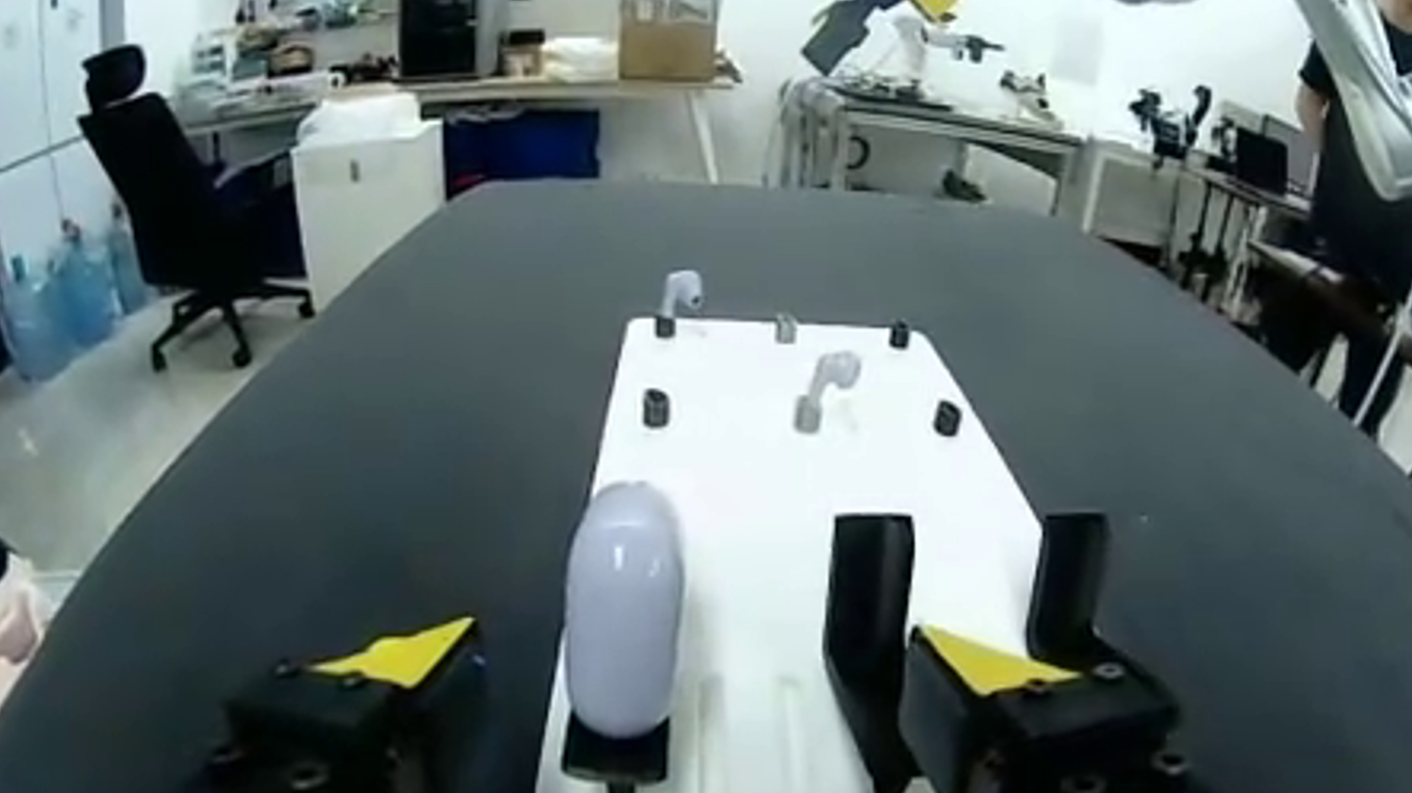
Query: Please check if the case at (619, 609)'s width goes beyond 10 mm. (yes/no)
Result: yes
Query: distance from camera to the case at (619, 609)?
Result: ~4.7 in
